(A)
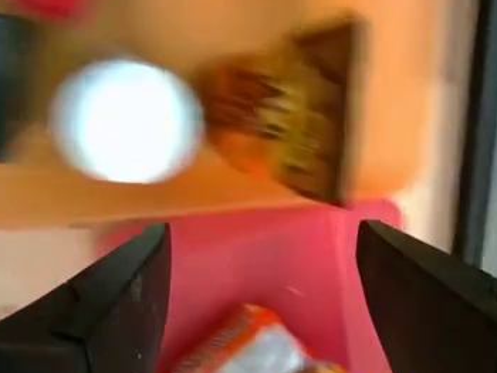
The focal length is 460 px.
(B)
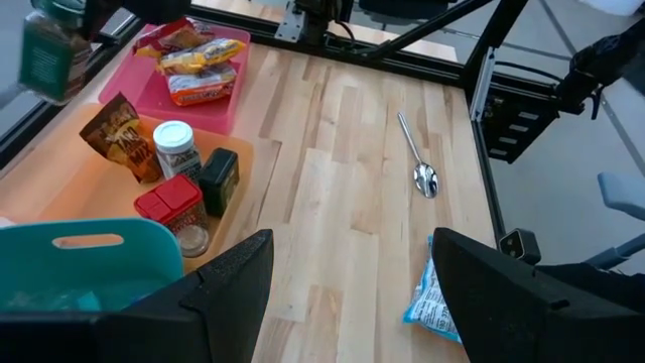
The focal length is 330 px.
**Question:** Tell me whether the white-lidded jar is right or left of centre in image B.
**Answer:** left

